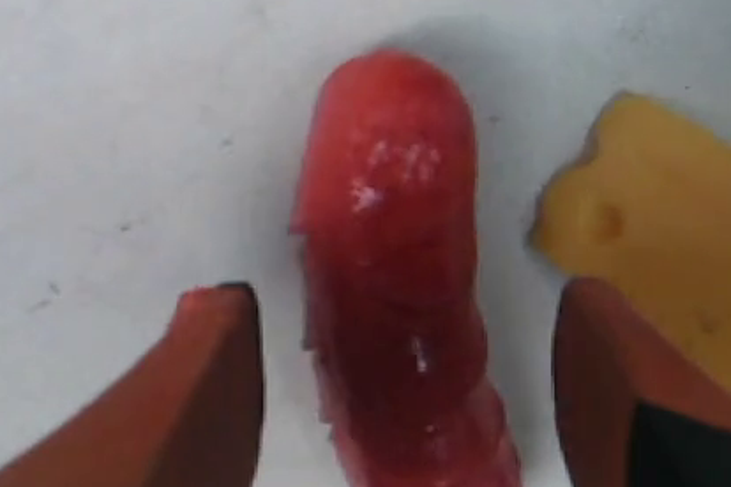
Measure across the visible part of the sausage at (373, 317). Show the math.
Real span ≈ 2.7 cm
Endpoints: (305, 327), (477, 304)
Span in the image = √((477 - 305)² + (327 - 304)²) = 174 px
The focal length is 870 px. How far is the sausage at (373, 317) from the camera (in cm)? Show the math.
Depth = focal length × real span / span in the image = 870 × 2.7 / 174 = 13.5 cm
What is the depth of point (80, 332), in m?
0.143
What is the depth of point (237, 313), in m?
0.104
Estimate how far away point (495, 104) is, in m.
0.144
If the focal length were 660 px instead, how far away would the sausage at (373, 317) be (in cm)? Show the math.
Depth = focal length × real span / span in the image = 660 × 2.7 / 174 = 10.2 cm
